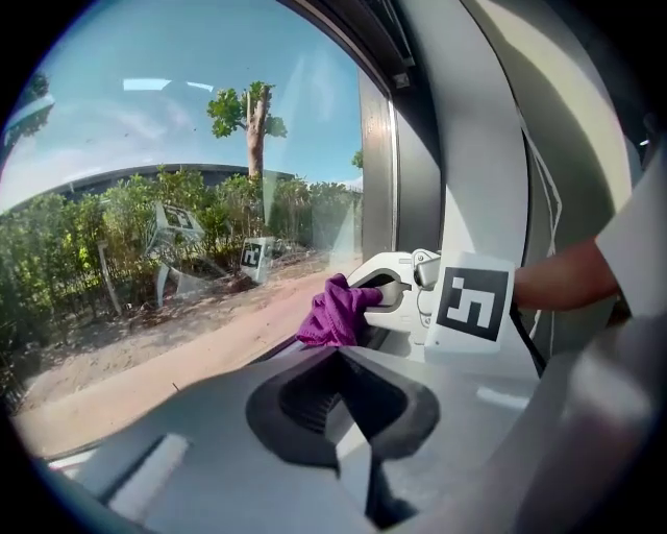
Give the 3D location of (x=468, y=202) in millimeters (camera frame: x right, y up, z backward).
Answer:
(339, 167, -321)

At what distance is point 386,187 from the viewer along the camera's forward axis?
41.7cm

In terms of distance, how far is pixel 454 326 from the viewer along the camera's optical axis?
10.7 centimetres

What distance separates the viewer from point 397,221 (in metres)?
0.41

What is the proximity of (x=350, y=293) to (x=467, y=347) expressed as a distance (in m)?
0.14

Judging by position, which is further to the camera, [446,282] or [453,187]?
[453,187]

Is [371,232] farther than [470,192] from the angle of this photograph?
Yes

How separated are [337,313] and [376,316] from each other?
55 millimetres

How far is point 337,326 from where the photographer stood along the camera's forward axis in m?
0.17

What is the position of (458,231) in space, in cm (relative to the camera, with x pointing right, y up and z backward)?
(32.2, 9.7, -35.4)

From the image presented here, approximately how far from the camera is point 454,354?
10.2 cm

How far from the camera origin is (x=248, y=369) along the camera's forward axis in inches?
2.55

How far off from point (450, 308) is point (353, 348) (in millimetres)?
87

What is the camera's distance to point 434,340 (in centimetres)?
11.8

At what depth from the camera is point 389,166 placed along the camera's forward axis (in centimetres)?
38.7

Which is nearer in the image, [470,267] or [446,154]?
[470,267]

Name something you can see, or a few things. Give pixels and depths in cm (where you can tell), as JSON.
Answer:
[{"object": "glass", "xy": [155, 209]}, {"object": "purple cloth", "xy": [338, 313], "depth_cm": 17.6}]

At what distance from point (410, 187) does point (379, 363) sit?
0.44 m
